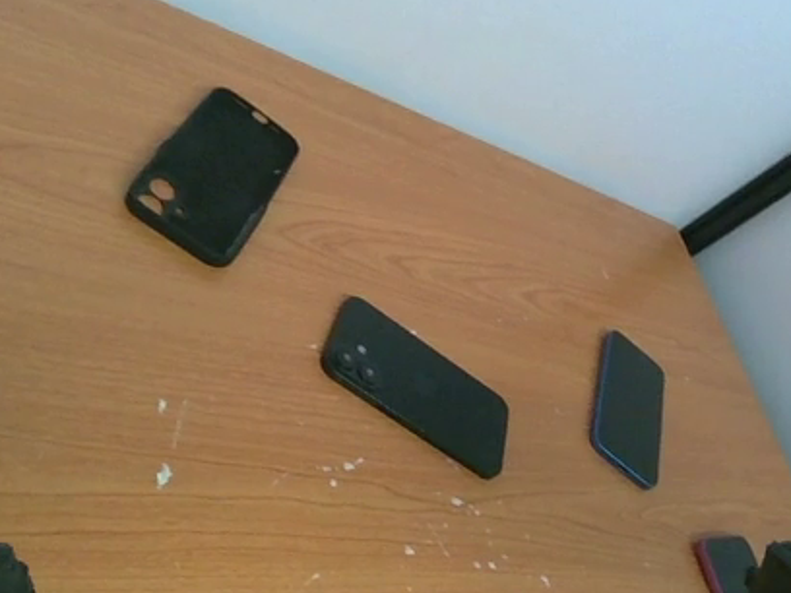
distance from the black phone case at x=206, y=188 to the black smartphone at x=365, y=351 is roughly 14.5 centimetres
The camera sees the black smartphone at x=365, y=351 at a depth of 49.1 centimetres.
